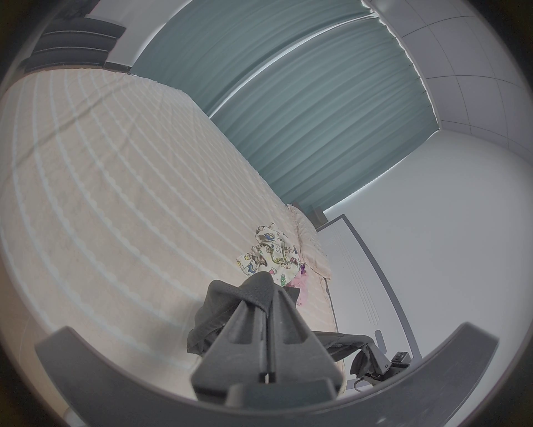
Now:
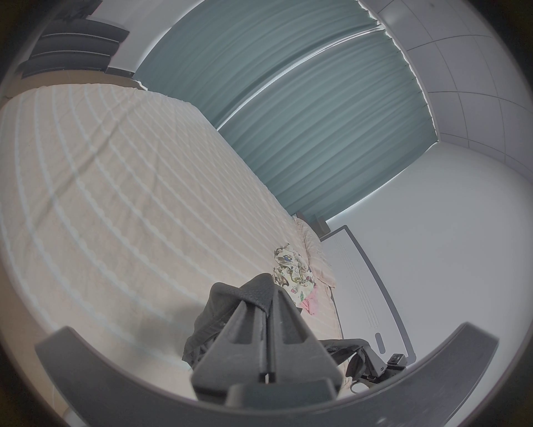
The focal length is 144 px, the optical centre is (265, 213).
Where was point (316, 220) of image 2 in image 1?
[313, 211]
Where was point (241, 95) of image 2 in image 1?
[233, 83]
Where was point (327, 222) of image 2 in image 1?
[325, 212]
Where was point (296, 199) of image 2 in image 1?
[291, 187]
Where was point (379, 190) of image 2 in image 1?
[379, 179]
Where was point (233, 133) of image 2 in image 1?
[226, 120]
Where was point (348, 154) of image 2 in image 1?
[345, 140]
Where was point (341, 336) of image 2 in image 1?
[337, 331]
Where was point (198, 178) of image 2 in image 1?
[174, 148]
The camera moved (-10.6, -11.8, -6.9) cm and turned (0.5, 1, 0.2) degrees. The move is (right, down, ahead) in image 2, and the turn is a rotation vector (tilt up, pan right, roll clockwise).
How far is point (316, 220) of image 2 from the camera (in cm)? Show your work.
Same point in image 1: (313, 211)
Lens distortion: small
Without the rotation = (313, 211) rotated by (-0.5, -1, -0.2) degrees = (310, 212)
Parallax in y = 212 - 220 = -8 px, too small to triangulate
Depth by eye ≈ 192.8 cm
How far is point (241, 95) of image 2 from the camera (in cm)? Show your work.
Same point in image 1: (233, 83)
Lens distortion: too large to triangulate
Depth by eye ≈ 124.1 cm
